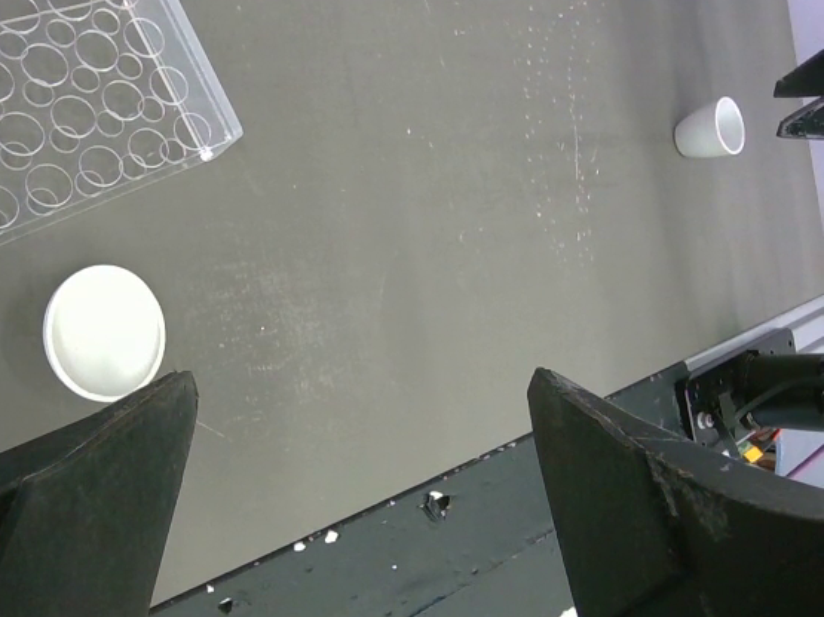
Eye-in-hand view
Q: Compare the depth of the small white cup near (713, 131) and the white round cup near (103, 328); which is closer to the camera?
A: white round cup
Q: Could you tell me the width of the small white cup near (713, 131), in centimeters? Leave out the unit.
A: 5.3
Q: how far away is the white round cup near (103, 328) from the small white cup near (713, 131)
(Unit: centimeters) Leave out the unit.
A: 46.0
